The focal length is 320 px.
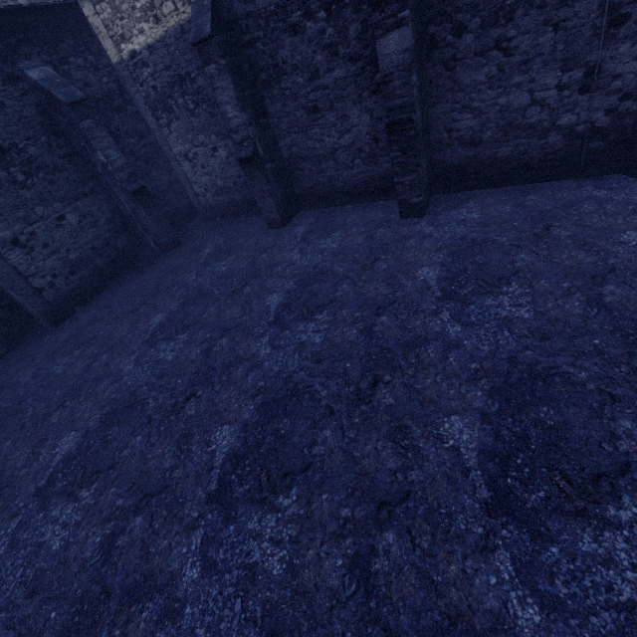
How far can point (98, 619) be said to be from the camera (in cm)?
355

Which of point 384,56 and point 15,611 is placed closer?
point 15,611

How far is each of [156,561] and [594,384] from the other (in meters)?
5.63

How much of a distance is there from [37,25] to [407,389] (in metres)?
13.6

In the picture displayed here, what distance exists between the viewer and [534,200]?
6973 mm

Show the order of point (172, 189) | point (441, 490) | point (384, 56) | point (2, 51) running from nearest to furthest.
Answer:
point (441, 490), point (384, 56), point (2, 51), point (172, 189)

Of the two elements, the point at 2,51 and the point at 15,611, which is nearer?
the point at 15,611

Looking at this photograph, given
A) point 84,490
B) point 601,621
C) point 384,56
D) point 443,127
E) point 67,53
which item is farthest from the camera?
point 67,53

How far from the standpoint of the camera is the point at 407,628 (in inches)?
109

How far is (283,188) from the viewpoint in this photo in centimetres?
989

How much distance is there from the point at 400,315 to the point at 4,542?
6969mm

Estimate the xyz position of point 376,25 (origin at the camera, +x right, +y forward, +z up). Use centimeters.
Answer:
(107, 585, 539)

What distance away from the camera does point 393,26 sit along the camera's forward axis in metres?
5.77

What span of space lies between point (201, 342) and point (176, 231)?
26.7 feet

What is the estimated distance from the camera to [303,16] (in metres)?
7.07

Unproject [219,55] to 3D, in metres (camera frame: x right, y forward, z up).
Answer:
(-2.31, 7.43, 6.14)

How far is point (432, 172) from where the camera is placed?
324 inches

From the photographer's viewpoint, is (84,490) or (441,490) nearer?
(441,490)

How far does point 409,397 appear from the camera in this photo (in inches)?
173

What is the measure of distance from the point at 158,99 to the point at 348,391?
11.0 metres

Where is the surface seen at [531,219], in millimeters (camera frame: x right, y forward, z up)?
(4362, 6508, 2024)

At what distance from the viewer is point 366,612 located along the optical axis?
2.92 meters

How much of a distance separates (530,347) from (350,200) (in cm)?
695
